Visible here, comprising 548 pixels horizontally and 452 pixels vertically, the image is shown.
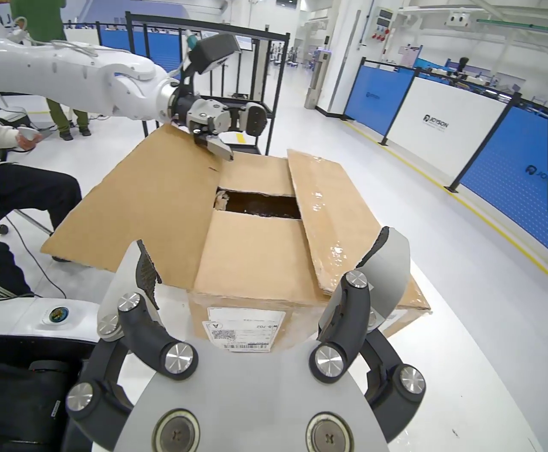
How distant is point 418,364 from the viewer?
1.016ft

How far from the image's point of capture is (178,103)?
34.5cm

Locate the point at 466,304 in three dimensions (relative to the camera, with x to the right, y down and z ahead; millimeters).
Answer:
(1287, 508, 1191)

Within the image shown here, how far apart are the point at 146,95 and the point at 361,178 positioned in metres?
2.360

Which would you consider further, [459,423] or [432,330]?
[432,330]

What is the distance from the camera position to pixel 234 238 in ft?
0.804

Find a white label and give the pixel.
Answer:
(243,328)

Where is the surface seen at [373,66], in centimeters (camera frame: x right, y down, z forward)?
(205.6, -287.1, 355.4)

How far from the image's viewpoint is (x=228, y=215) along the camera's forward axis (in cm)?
27.0

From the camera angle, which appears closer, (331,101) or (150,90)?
(150,90)

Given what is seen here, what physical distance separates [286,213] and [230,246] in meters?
0.137

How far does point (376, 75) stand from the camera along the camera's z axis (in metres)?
3.460

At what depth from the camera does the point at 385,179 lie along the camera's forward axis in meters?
2.355

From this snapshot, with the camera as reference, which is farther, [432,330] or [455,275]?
[455,275]

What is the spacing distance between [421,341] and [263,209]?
1.169ft

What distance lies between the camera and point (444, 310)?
0.387 m

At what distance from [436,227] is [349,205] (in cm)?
206.2

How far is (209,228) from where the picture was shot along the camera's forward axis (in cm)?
25.4
